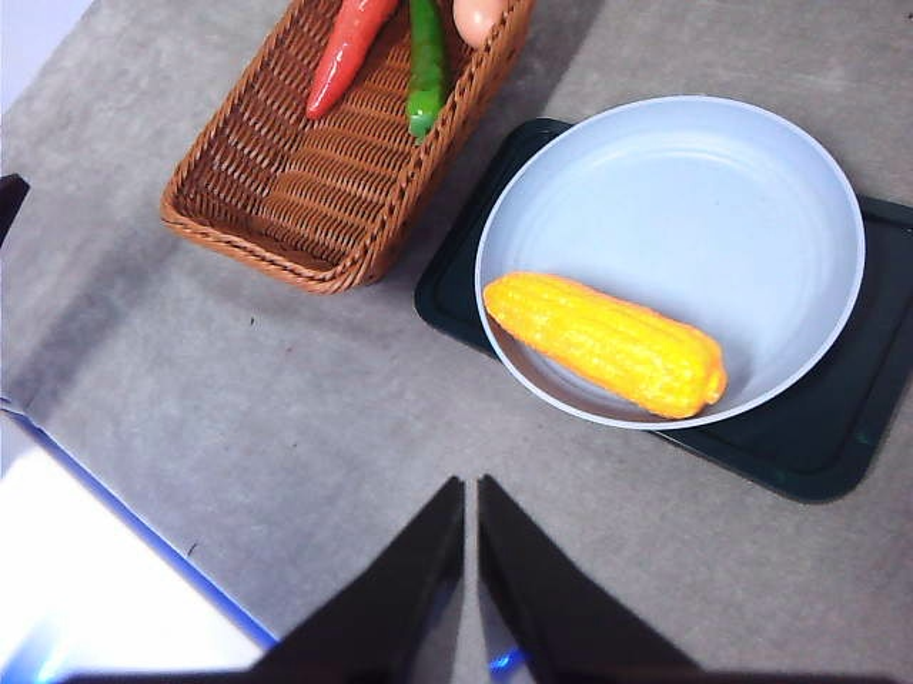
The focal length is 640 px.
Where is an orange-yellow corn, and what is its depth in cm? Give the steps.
Position in the image: (607, 344)
Edge pixels: (491, 282), (723, 394)
Size in pixels = sqrt((723 - 491)^2 + (394 - 282)^2) = 258 px
Physical size ≈ 13.3 cm
Depth = focal length * physical size / size in pixels = 640 * 13.3 / 258 = 33.0 cm
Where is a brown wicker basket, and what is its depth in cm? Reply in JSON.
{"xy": [287, 200], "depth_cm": 48.1}
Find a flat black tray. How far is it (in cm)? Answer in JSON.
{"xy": [799, 443], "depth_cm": 30.7}
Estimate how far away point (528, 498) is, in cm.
34.6
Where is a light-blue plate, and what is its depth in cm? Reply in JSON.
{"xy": [685, 187], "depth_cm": 37.5}
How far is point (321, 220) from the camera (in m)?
0.460
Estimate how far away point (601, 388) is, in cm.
33.8
